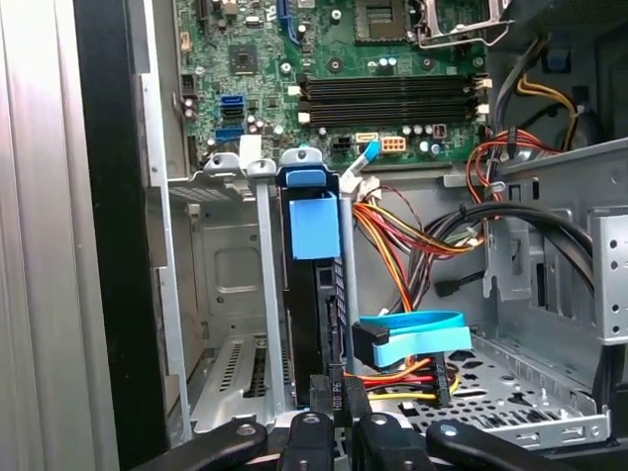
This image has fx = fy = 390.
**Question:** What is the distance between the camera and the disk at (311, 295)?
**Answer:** 176 mm

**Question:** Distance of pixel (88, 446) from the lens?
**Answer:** 319 mm

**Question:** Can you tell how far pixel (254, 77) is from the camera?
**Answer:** 303 mm

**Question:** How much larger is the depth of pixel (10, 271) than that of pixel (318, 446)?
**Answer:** 212 mm

